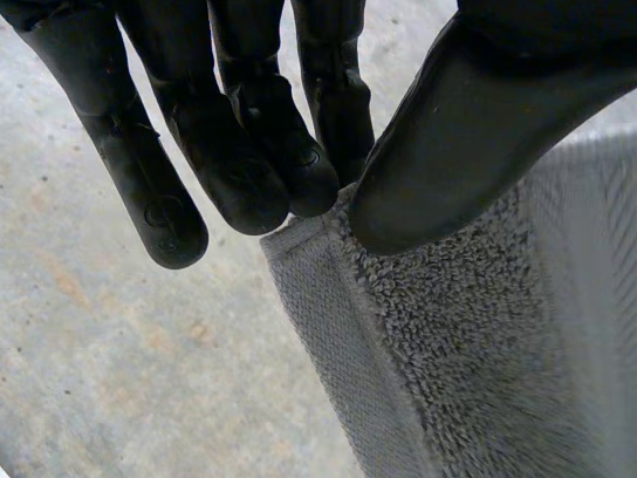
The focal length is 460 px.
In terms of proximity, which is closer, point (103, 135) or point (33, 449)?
point (103, 135)

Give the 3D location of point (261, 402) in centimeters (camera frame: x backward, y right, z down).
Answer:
(-68.4, -8.6, 24.8)

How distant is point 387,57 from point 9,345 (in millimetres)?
765

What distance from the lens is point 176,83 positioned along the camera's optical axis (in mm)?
128

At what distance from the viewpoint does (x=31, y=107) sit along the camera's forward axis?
28.12 inches

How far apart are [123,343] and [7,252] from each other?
0.718 feet

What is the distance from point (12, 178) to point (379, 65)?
63.0 centimetres

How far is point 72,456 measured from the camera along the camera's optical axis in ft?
2.07

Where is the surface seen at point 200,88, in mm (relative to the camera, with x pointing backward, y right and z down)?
(-129, -33, -42)

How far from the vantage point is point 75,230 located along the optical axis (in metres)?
0.69

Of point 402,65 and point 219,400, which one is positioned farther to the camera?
point 402,65

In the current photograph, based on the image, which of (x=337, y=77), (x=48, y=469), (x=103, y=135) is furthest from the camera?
(x=48, y=469)

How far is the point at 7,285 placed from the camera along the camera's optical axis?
2.168 feet

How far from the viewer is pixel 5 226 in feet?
2.22

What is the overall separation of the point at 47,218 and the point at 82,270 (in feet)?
0.31

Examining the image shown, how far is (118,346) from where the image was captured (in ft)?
2.20

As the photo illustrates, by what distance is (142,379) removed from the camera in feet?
2.18

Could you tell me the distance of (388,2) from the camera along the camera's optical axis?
85.7 centimetres

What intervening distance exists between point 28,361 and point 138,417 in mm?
178

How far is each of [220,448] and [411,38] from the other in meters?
0.77

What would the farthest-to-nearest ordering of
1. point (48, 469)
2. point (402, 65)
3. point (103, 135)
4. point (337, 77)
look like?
1. point (402, 65)
2. point (48, 469)
3. point (337, 77)
4. point (103, 135)

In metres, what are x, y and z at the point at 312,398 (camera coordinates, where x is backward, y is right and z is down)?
(-0.695, -0.010, 0.246)

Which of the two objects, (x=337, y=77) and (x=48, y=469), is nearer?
(x=337, y=77)
